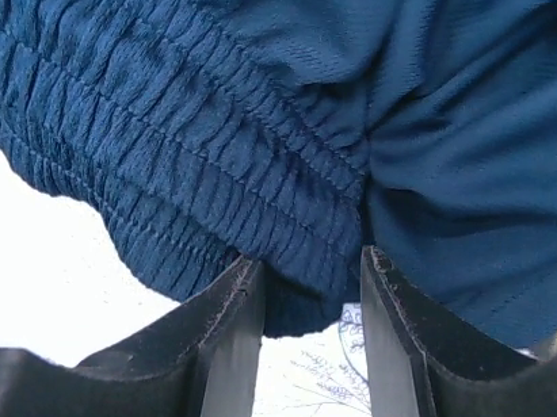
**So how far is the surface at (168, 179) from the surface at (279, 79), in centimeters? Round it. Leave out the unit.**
4

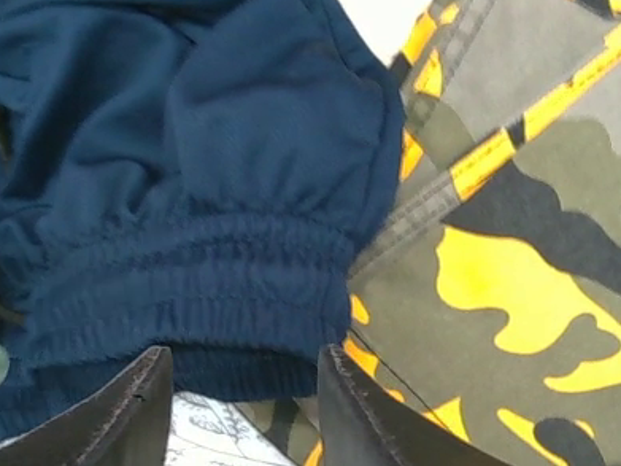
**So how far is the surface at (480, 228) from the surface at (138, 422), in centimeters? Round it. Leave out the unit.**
15

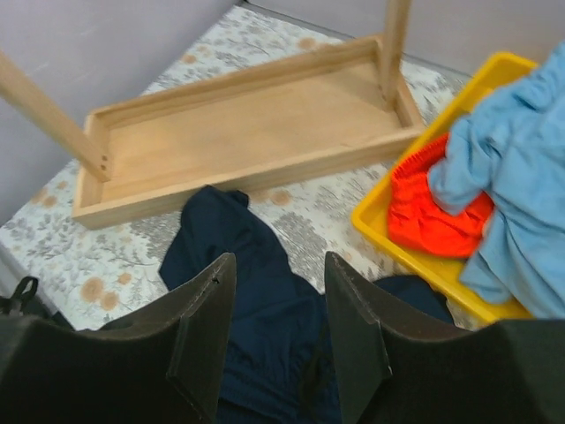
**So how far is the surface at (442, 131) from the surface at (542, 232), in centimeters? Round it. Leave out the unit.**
20

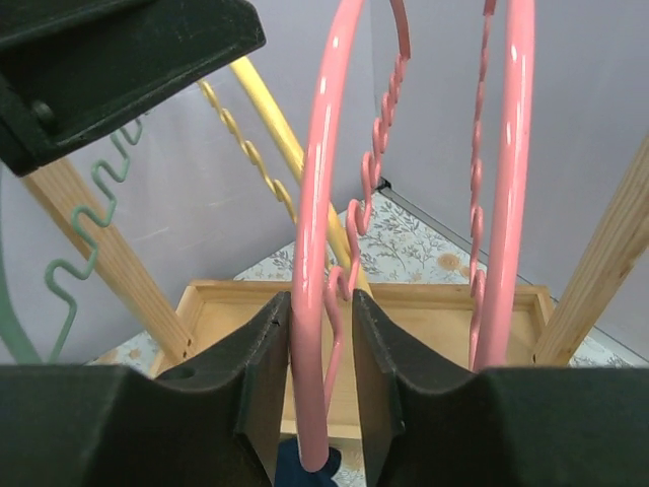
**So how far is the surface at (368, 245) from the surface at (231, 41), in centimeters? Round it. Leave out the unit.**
65

